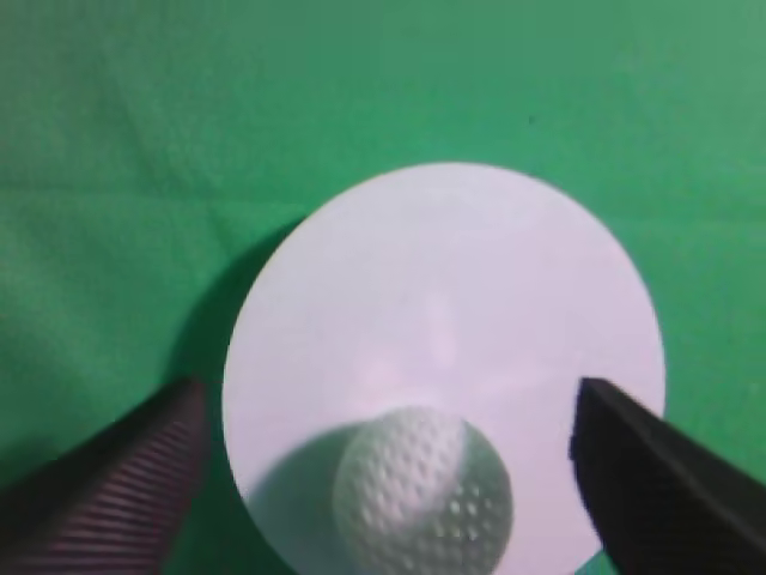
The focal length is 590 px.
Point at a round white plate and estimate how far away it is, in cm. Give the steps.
Location: (455, 301)
Edge pixels: (225, 368), (663, 368)
Apparent span = 663 - 225 = 438 px
Physical span ~ 12.4 cm
Distance from the camera = focal length * physical span / apparent span = 590 * 12.4 / 438 = 16.7 cm
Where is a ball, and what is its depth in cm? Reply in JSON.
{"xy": [423, 494], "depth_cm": 12.4}
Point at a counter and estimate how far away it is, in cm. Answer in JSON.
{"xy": [108, 180], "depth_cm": 17.7}
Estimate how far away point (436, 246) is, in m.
0.168
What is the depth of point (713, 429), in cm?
17.2
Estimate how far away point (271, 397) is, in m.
0.163
